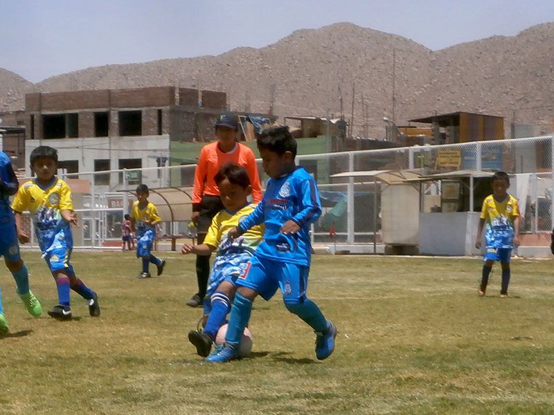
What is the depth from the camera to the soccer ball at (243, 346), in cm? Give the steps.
Edges: (216, 335), (253, 344)
True span across the line of sight ≈ 26.0 cm
Span in pixels = √((253 − 216)² + (344 − 335)²) = 38 px
Focal length ≈ 1100 px
Distance from the camera = focal length × true span ÷ span in pixels = 1100 × 26.0 ÷ 38 = 752.6 cm
